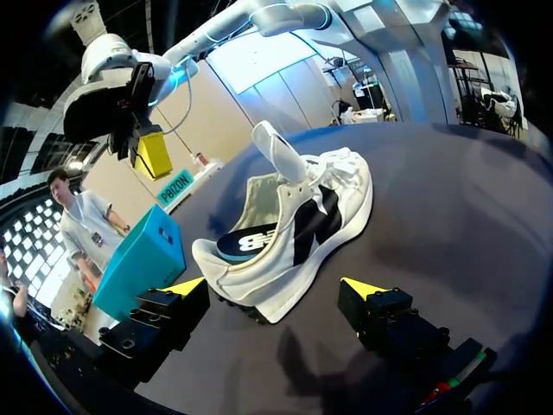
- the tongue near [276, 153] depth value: 16.0 centimetres
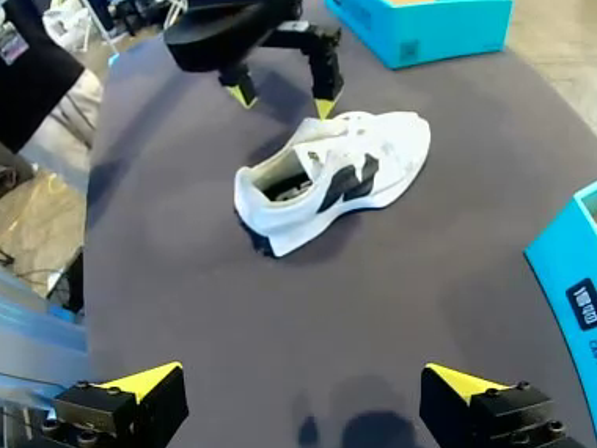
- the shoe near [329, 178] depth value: 36.7 centimetres
